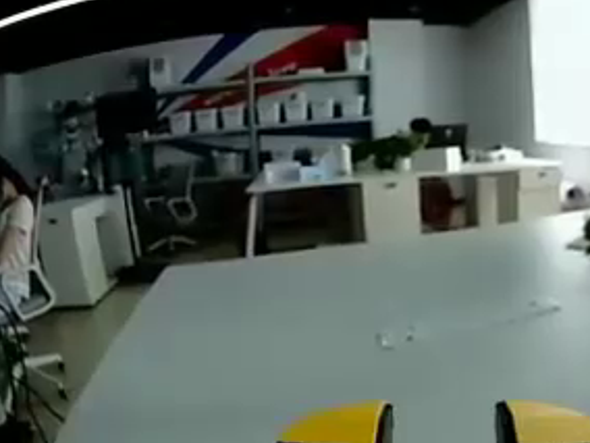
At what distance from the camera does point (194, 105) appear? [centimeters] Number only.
521.3

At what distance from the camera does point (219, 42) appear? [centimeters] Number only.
520.5

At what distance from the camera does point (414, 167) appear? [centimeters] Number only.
318.9

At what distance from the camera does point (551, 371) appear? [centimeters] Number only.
42.7

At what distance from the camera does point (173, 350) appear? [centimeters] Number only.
64.2

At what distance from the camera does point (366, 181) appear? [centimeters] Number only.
289.6

